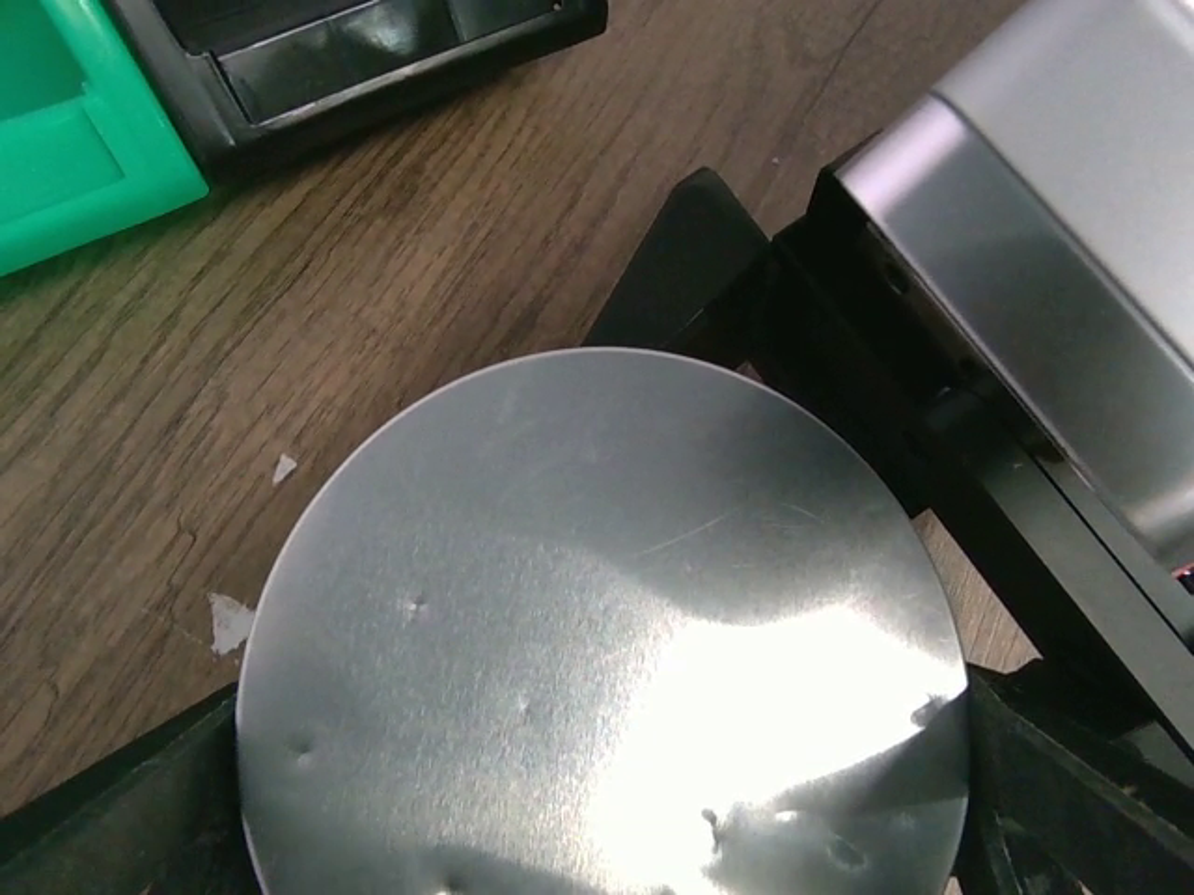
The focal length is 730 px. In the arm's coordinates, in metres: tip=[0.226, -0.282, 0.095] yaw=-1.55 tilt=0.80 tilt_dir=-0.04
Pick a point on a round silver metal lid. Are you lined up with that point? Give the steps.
Round silver metal lid: pixel (603, 629)
Going straight down, the gripper lands at: (609, 720)
Gap right in the picture ≈ -0.002 m
Gap up in the picture ≈ 0.010 m
Picture right, in the arm's axes = (cos(yaw), sin(yaw)) = (cos(-1.55), sin(-1.55)) = (0.021, -1.000)
Picture up, in the arm's axes = (-sin(yaw), cos(yaw)) = (1.000, 0.021)
Move = gap right · picture right + gap up · picture up = -0.002 · (0.021, -1.000) + 0.010 · (1.000, 0.021) = (0.010, 0.002) m
Target = tip + move = (0.226, -0.282) + (0.010, 0.002) = (0.236, -0.280) m
Distance to move = √(0.010² + 0.002²) = 0.010 m
Lined up (within 0.02 m)? 0.010 < 0.02, so yes
